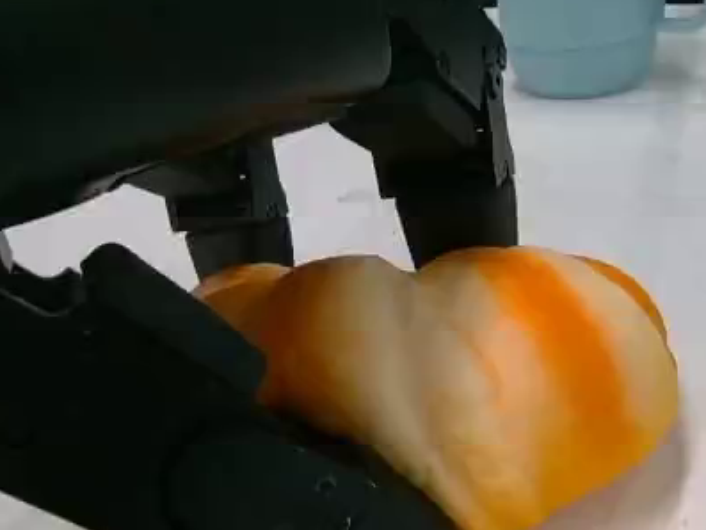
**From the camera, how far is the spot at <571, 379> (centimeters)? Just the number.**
12.0

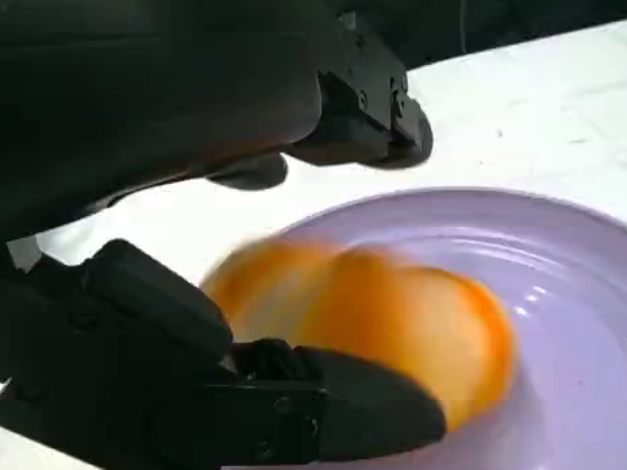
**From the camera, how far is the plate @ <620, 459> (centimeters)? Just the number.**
15.8

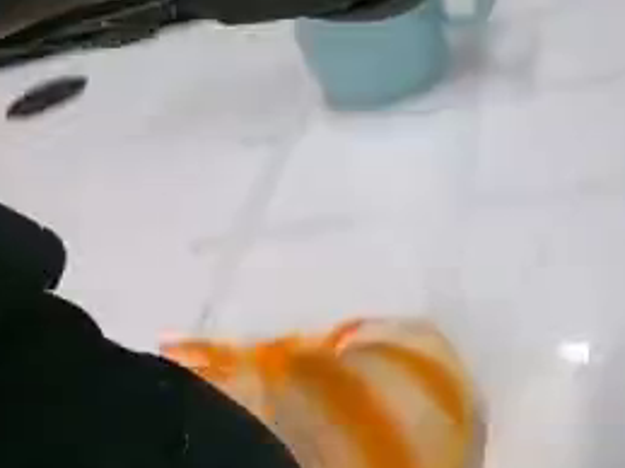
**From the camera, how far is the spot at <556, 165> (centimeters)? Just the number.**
38.3

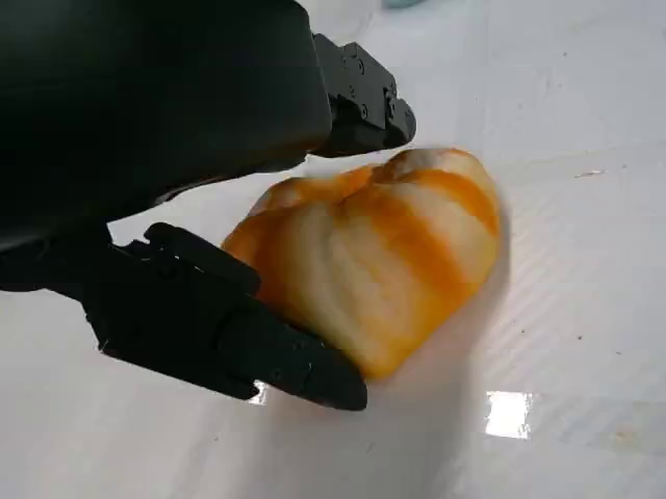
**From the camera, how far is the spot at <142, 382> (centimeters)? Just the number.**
19.4

